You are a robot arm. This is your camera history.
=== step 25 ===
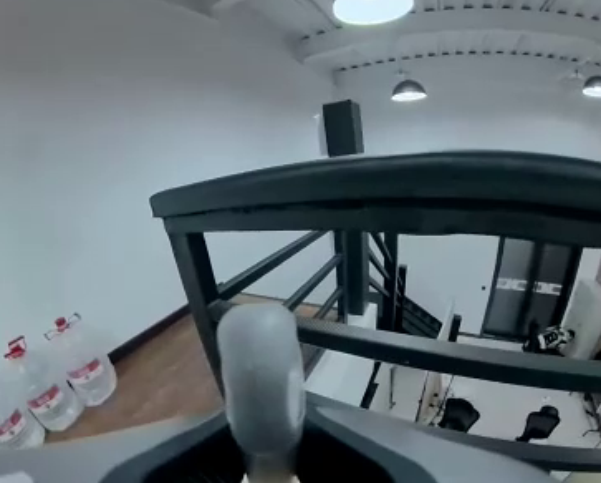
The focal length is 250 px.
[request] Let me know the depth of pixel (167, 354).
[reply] 1.42m
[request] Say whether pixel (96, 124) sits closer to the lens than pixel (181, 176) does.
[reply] yes
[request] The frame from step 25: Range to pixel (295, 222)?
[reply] 0.31m
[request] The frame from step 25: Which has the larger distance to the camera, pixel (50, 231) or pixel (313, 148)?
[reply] pixel (313, 148)
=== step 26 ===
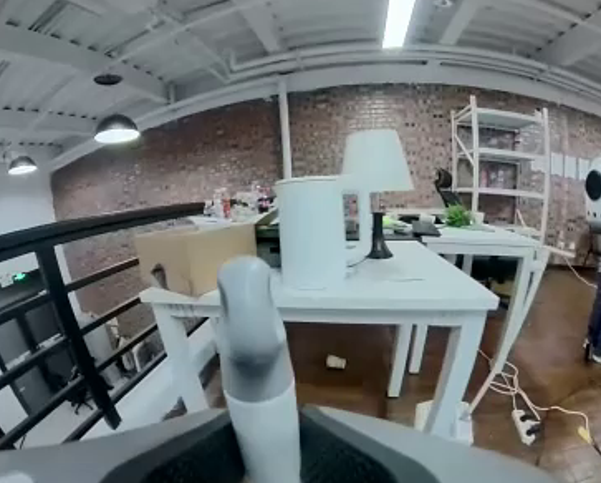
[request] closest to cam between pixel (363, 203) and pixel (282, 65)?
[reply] pixel (363, 203)
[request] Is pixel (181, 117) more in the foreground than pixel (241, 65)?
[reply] no
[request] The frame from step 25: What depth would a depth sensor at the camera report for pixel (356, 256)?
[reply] 1.38m
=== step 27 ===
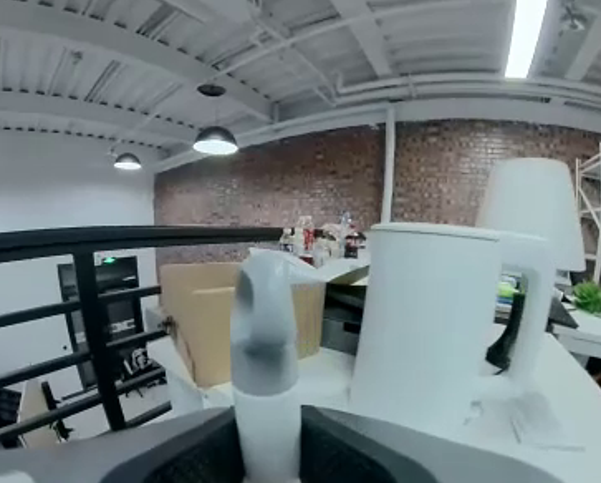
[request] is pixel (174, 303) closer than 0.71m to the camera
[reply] yes
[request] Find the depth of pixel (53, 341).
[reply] 3.60m
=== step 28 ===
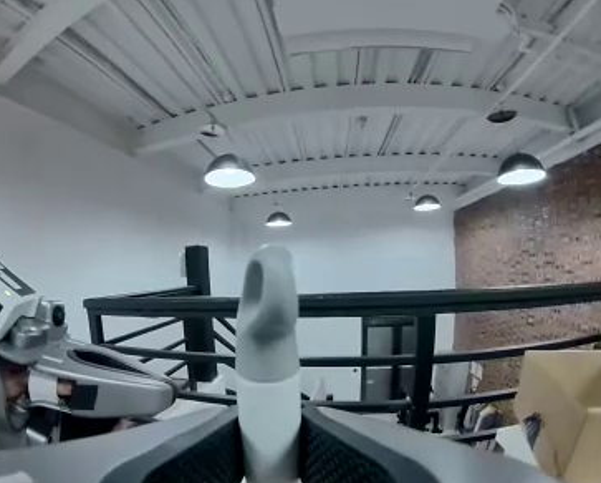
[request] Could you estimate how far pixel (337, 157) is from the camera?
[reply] 4.40m
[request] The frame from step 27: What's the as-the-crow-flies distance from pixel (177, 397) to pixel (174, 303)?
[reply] 0.22m
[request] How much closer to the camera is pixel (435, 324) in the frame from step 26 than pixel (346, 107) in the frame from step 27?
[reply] 2.75m
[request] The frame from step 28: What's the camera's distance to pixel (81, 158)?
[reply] 2.03m
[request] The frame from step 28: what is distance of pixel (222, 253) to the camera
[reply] 5.53m
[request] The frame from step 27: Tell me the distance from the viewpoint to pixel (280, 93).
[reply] 3.55m
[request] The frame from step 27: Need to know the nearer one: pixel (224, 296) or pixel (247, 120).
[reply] pixel (224, 296)
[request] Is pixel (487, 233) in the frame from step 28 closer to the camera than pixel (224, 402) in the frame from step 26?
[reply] no
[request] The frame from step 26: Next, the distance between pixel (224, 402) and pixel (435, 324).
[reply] 1.10m
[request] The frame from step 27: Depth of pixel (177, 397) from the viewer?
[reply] 0.40m
